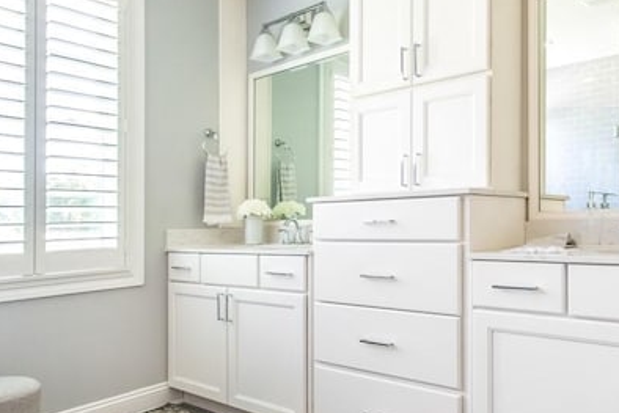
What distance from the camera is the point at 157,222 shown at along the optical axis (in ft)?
10.2

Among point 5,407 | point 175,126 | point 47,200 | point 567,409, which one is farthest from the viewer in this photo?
point 175,126

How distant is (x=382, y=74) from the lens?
7.79 feet

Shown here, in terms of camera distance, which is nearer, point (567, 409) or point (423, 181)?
point (567, 409)

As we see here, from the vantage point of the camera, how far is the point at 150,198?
307 centimetres

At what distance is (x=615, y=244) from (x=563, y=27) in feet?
3.01

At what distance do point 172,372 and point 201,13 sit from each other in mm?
2138

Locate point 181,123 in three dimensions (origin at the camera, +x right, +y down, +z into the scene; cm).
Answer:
(-75, -50, 323)

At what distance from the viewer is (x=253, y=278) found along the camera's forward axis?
263 cm

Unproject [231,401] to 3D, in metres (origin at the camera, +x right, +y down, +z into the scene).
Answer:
(-0.37, 0.95, 2.70)

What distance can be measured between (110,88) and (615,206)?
8.11ft

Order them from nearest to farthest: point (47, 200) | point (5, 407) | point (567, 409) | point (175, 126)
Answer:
point (567, 409), point (5, 407), point (47, 200), point (175, 126)

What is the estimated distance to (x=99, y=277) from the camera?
2854mm

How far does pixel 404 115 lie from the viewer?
231 centimetres

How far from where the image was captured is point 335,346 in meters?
2.25

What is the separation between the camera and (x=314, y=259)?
235 cm

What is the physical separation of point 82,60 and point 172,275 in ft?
4.05

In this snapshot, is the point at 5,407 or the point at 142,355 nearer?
the point at 5,407

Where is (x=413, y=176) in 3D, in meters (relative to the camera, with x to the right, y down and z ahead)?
(0.45, -0.13, 2.27)

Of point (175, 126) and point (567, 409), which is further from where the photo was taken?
point (175, 126)

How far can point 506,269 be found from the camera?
176cm

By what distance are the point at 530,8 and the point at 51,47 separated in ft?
7.31

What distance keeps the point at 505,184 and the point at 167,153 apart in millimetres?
1927
